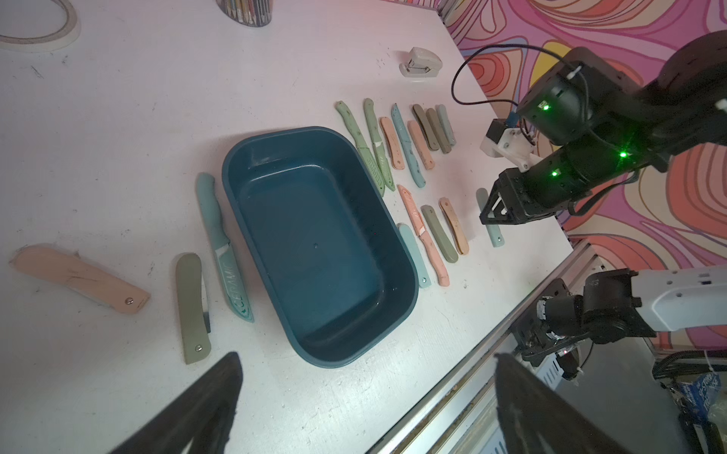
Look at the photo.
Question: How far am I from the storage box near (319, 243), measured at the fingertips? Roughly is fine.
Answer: ~24 centimeters

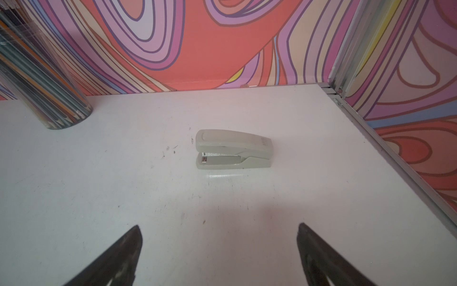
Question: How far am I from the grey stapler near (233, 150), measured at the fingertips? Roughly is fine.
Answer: ~13 centimeters

